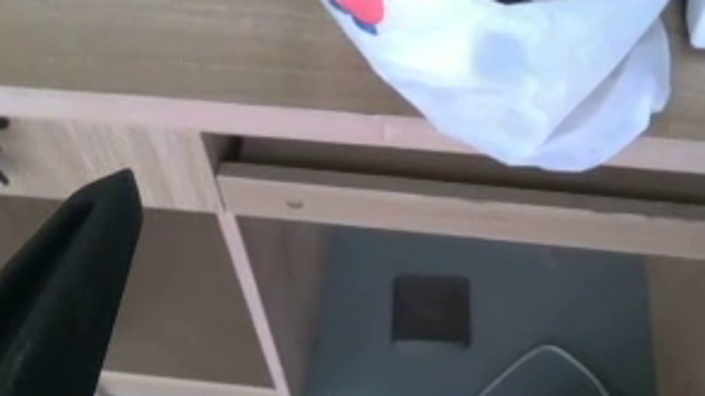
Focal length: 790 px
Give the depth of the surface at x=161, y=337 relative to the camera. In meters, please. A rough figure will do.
It's about 1.02 meters away.
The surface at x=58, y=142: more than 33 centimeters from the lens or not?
Yes.
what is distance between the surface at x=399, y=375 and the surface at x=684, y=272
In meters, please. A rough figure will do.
Just about 0.41 meters.
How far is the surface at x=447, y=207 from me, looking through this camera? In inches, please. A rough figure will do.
Looks like 22 inches.
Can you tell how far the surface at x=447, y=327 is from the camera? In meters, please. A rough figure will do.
The depth is 1.14 meters.
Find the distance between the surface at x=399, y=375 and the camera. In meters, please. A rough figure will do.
The depth is 1.10 meters.
